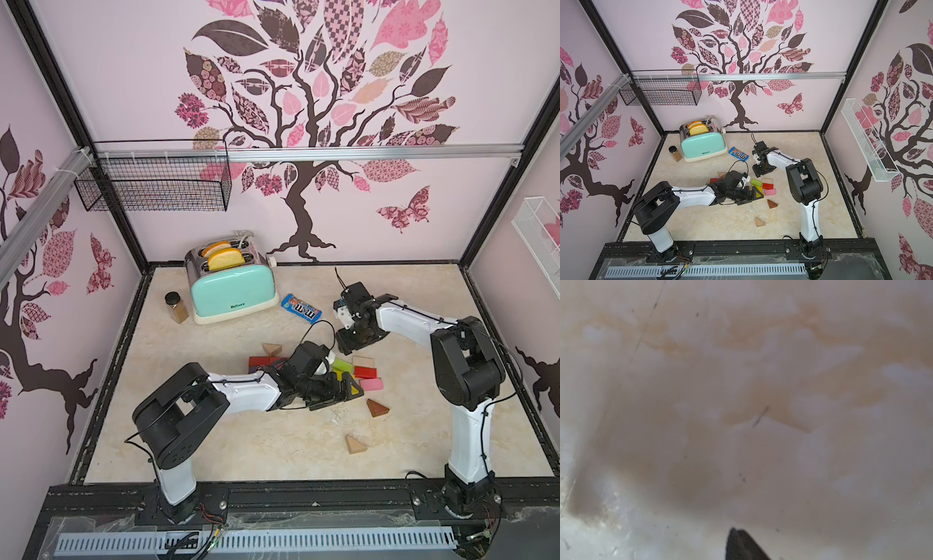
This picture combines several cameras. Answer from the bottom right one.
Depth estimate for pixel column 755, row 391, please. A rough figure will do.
11 centimeters
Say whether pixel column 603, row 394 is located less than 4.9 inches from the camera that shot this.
yep
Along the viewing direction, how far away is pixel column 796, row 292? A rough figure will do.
10 centimeters
